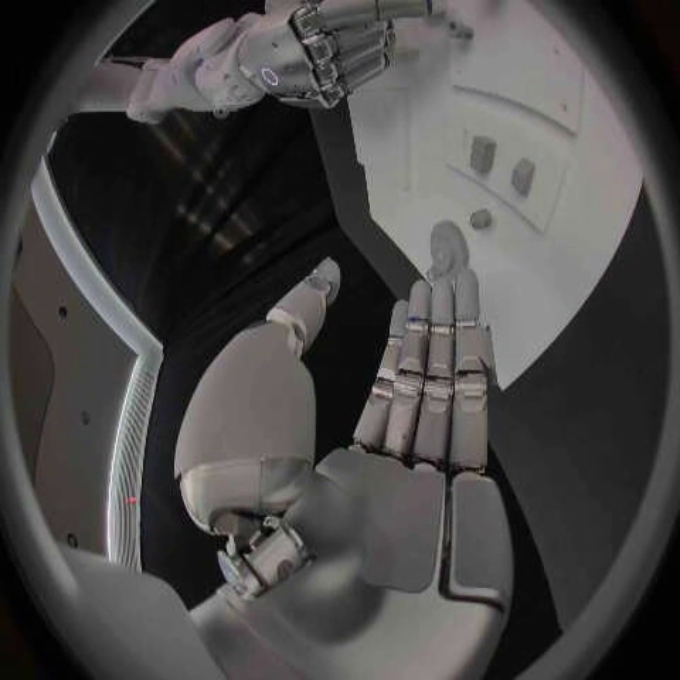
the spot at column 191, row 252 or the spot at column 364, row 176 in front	The spot at column 364, row 176.
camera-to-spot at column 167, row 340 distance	1398 millimetres.
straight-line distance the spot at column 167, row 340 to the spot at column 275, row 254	1293 millimetres.
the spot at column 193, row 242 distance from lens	972 millimetres.
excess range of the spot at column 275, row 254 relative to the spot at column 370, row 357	374 millimetres.
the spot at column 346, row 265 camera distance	1049 millimetres.
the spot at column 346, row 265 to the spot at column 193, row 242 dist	996 millimetres.
